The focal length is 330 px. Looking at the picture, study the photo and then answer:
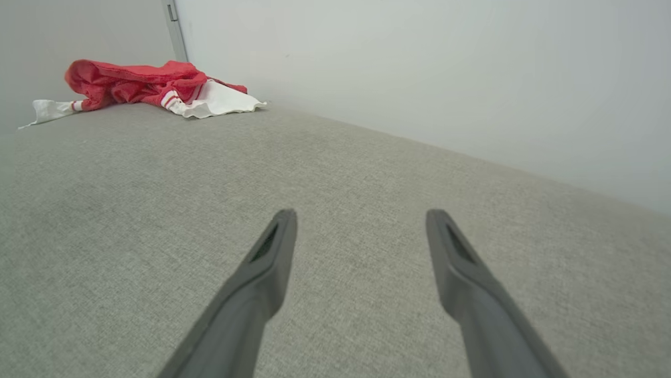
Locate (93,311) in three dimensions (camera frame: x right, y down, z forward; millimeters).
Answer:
(-152, 77, 210)

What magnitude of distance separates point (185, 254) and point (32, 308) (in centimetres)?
9.5

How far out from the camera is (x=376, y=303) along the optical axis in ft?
0.68

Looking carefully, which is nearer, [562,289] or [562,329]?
[562,329]

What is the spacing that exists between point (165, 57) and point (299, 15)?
1.324 feet

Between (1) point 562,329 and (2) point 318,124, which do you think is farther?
(2) point 318,124

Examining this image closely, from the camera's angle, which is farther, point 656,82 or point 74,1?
point 74,1

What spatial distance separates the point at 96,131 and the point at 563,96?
63.2 cm

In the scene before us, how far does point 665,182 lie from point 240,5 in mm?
819

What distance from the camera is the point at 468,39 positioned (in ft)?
1.63

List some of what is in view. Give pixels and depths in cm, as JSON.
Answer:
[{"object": "garment", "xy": [143, 86], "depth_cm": 53.1}]

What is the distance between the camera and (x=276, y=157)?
0.37 metres

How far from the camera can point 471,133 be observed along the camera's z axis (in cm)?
54.8

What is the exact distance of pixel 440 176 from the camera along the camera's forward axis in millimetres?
342

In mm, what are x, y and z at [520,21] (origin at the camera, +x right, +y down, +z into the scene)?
(260, -236, 449)

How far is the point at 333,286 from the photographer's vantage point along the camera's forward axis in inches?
8.64

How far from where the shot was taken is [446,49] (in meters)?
0.52

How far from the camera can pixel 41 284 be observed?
22.8 centimetres
